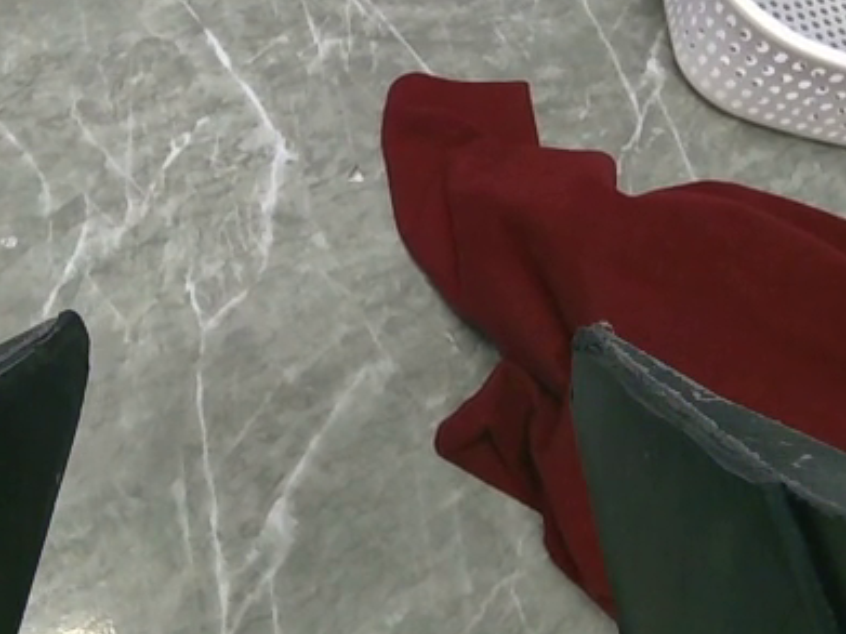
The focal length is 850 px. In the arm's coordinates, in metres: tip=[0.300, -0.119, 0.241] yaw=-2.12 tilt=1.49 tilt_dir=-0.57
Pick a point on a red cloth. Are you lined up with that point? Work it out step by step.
Red cloth: pixel (825, 323)
Spot straight below the gripper: (227, 607)
Gap right in the picture ≈ 0.230 m
Gap up in the picture ≈ 0.105 m
Picture right, in the arm's axes = (cos(yaw), sin(yaw)) = (cos(-2.12), sin(-2.12)) = (-0.522, -0.853)
Picture up, in the arm's axes = (-sin(yaw), cos(yaw)) = (0.853, -0.522)
Move = gap right × picture right + gap up × picture up = 0.230 × (-0.522, -0.853) + 0.105 × (0.853, -0.522) = (-0.030, -0.251) m
New position = tip + move = (0.300, -0.119) + (-0.030, -0.251) = (0.270, -0.370) m
Distance to move = √((-0.030)² + (-0.251)²) = 0.253 m
Lined up (within 0.02 m)? 0.253 ≥ 0.02, so no
